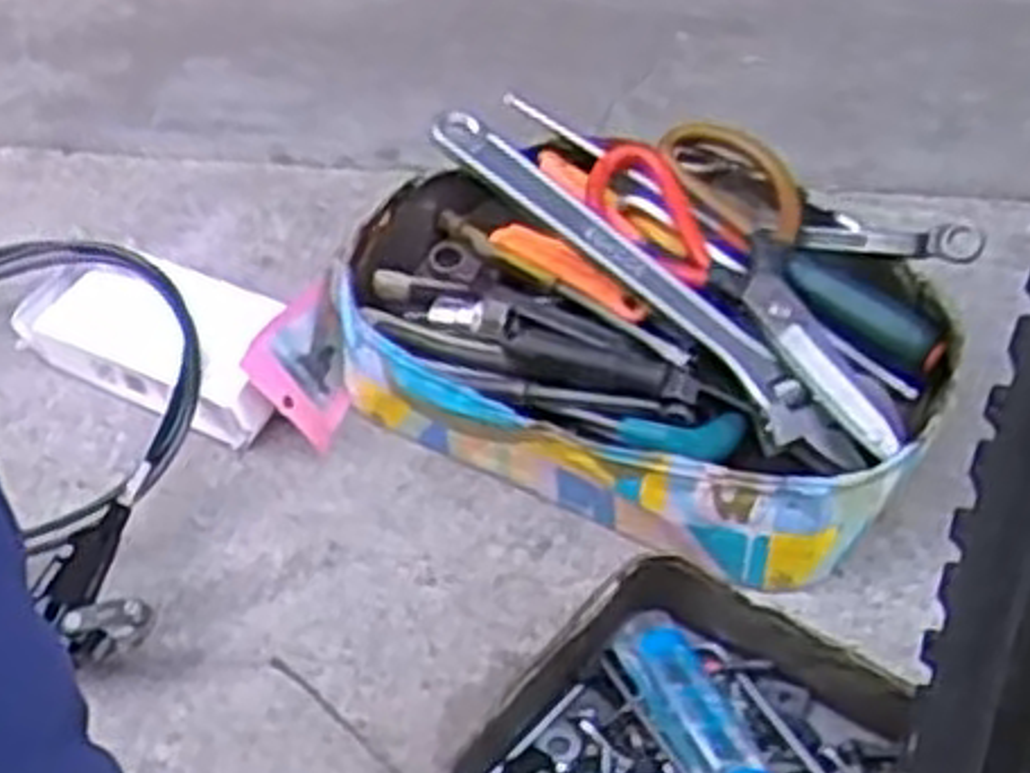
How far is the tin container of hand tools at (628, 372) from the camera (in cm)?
74.9
